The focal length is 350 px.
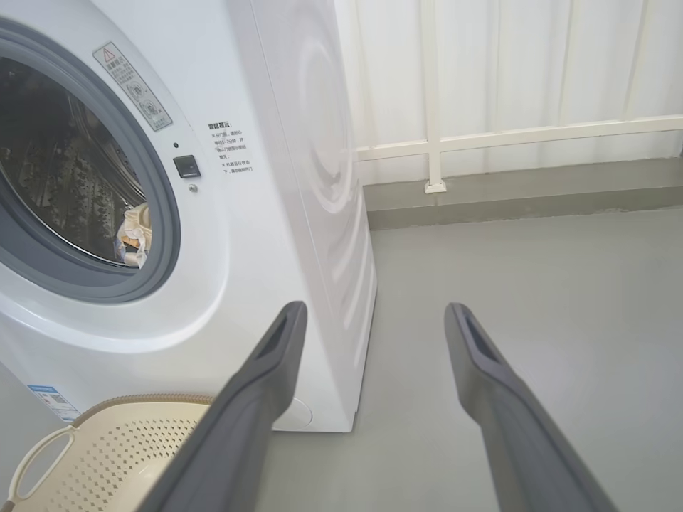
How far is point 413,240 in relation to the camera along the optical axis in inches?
43.36

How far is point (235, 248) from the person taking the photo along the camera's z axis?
389 mm

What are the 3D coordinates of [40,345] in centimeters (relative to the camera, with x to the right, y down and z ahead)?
(-47.1, 14.2, 56.3)

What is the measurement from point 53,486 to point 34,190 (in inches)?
17.20

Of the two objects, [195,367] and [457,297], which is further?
[457,297]

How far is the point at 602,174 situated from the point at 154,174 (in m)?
1.274

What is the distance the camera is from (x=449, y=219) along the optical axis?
1.138 m

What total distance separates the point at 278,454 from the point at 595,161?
1.327 m

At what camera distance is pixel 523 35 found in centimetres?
100.3

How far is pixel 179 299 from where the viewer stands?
47.2cm

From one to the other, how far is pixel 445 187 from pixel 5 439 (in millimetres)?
1309

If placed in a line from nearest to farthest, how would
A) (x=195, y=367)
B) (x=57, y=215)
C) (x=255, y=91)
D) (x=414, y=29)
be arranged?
1. (x=255, y=91)
2. (x=195, y=367)
3. (x=57, y=215)
4. (x=414, y=29)

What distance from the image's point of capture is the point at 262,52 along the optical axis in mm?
330

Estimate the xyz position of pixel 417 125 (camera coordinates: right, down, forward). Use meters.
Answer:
(0.253, -0.425, 1.172)

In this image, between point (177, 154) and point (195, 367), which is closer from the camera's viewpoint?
point (177, 154)

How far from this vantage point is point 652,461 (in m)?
0.417

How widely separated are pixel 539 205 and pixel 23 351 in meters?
1.256

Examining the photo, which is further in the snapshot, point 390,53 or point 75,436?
point 390,53

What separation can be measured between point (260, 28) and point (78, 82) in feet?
0.592

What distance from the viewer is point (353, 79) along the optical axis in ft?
3.688

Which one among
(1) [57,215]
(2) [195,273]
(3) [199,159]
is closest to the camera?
(3) [199,159]

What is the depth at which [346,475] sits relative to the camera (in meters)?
0.504

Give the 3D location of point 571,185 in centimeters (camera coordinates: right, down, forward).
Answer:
(71.9, -22.2, 106.4)
